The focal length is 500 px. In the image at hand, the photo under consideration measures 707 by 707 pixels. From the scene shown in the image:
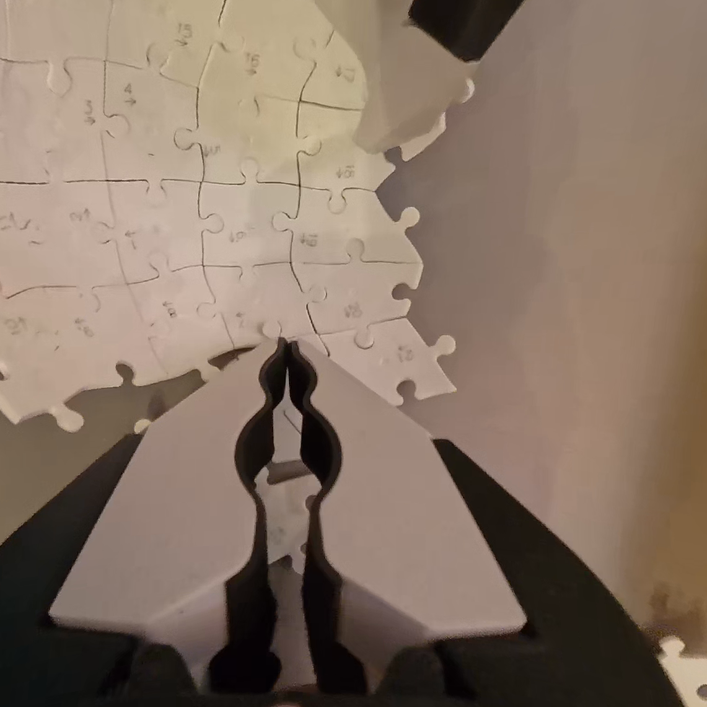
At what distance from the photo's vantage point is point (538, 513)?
0.16 m

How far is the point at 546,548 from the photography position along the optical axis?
0.08 meters

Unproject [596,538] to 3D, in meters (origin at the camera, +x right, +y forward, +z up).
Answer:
(0.075, 0.166, -0.060)

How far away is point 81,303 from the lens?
0.392 feet

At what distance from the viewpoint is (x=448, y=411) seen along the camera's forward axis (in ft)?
0.54

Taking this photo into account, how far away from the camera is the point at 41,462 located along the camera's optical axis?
0.460 feet

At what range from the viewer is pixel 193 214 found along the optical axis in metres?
0.14

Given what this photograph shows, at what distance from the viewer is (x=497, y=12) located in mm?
86

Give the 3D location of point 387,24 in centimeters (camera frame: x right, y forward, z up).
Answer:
(0.5, 10.3, 6.3)

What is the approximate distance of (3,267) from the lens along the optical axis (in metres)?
0.10

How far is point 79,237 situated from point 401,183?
104mm

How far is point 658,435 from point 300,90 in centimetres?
15.3

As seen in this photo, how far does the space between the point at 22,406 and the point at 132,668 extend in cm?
7.2

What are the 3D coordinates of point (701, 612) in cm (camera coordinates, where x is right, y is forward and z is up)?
(10.7, 16.7, -8.2)

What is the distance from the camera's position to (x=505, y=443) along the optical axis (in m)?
0.17
